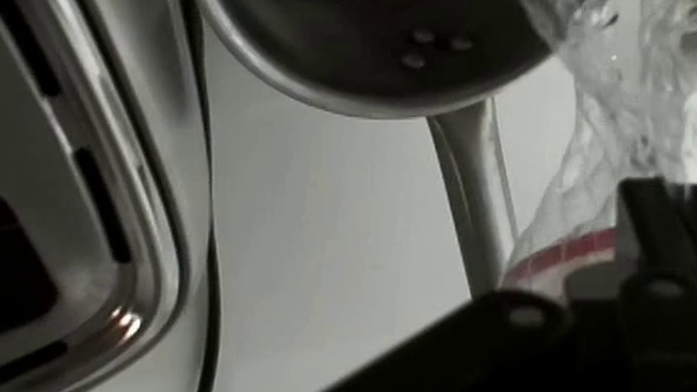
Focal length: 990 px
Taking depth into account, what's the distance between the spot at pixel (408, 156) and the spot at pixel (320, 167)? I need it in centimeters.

4.4 centimeters

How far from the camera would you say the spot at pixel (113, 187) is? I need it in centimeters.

20.2 centimeters

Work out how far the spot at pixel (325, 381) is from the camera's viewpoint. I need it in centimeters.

55.8 centimeters

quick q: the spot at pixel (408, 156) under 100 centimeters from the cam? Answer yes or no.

Yes

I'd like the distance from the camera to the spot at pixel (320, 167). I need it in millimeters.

462 millimeters

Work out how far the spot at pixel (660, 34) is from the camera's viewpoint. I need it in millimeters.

168 millimeters

